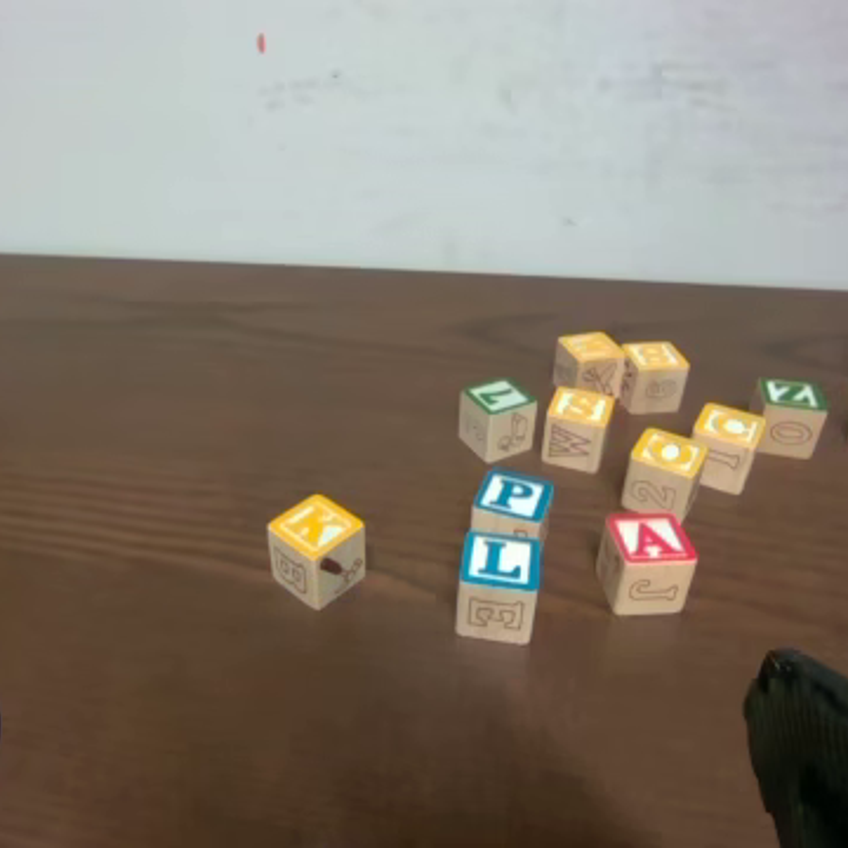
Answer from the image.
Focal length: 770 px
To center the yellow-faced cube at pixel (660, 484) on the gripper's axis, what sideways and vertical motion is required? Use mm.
It's 135 mm to the right and 106 mm down.
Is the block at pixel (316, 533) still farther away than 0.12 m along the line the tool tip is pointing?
Yes.
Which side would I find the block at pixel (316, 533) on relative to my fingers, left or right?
That's left.
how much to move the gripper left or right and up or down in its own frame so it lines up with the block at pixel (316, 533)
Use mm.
The alignment correction needed for the block at pixel (316, 533) in the gripper's frame is 20 mm to the left and 106 mm down.
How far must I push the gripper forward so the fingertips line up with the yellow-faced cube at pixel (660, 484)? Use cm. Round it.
The yellow-faced cube at pixel (660, 484): 23 cm.
